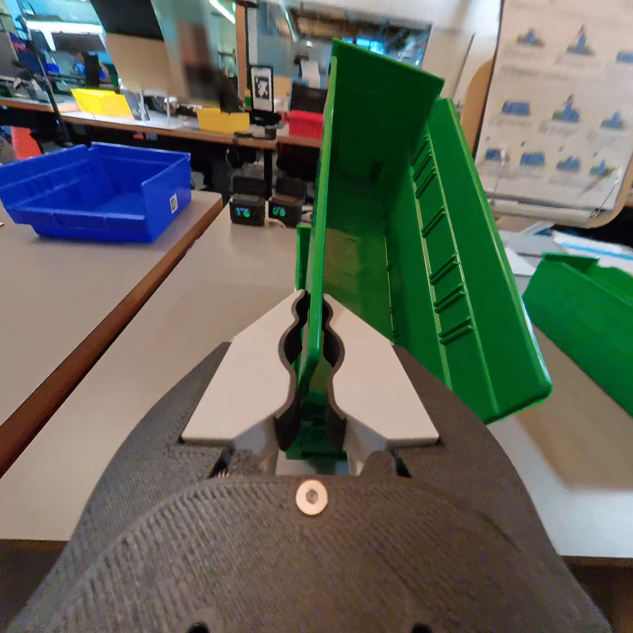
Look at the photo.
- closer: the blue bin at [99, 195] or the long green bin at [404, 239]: long green bin
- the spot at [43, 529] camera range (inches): 7
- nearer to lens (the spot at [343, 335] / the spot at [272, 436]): spot at [272, 436]
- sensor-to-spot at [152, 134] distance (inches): 65
